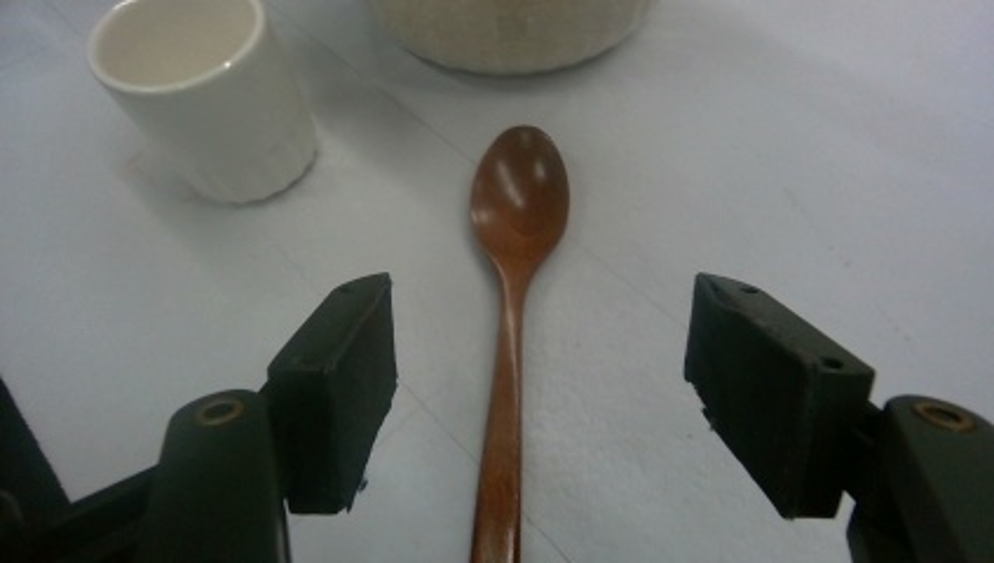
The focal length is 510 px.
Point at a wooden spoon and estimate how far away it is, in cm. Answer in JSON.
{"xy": [519, 202], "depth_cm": 20.8}
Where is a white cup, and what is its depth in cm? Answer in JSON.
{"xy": [188, 62], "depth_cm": 21.5}
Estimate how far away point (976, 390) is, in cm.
18.8
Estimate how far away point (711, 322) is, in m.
0.09
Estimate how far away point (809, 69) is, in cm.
26.6
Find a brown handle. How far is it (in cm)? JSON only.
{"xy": [498, 489], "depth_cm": 17.0}
